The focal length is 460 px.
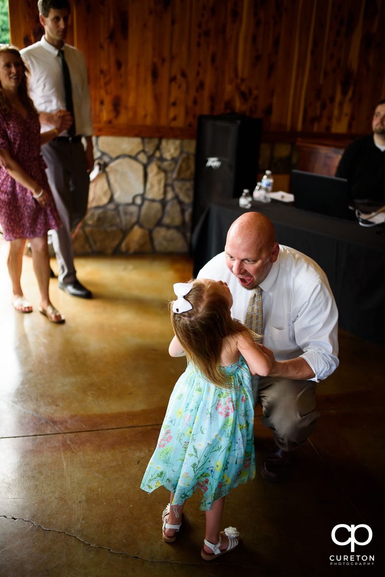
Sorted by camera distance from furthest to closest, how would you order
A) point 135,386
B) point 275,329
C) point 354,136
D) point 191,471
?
point 354,136 → point 135,386 → point 275,329 → point 191,471

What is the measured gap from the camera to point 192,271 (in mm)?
3820

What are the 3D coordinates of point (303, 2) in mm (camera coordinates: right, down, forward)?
(968, -2496, 4055)

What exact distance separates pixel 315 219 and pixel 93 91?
228 centimetres

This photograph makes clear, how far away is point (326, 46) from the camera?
4246 mm

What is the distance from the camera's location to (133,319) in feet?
10.2

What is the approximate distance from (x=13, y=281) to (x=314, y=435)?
6.82 feet

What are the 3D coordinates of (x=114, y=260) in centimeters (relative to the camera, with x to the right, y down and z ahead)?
(-70, -25, 417)

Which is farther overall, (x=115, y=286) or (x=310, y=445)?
(x=115, y=286)

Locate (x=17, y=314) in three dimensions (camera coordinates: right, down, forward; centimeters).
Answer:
(-113, 17, 300)

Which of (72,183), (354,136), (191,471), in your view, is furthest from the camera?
(354,136)

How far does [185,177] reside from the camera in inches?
167

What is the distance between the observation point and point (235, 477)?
4.86 ft

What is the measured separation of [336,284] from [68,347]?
152 cm

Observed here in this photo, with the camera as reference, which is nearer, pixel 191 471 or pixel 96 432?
pixel 191 471

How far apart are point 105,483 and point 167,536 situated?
0.34m

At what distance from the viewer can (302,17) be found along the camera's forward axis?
4094 millimetres

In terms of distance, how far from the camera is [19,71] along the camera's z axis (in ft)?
8.19

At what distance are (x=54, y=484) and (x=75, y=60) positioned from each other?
271 cm

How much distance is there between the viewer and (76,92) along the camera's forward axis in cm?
319

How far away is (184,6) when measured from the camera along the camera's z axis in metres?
3.80

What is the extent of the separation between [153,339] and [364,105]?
331 cm

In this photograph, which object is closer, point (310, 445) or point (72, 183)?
point (310, 445)
